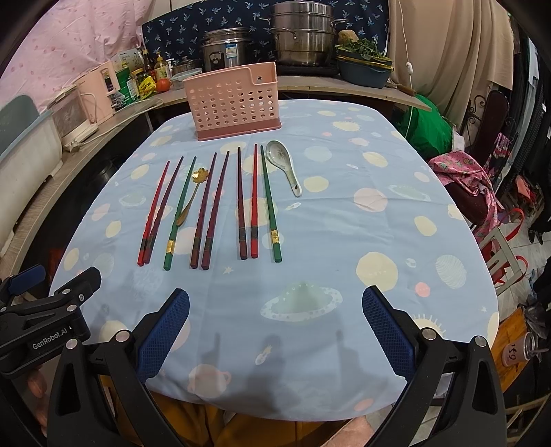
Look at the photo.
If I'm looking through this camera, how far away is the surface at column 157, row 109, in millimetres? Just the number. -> 704
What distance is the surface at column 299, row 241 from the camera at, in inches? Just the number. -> 9.3
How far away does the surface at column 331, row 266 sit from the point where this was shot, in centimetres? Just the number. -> 21.2
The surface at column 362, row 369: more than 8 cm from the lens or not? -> Yes.
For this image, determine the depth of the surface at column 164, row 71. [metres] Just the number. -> 0.796
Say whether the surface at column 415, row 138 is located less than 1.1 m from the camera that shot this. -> Yes.
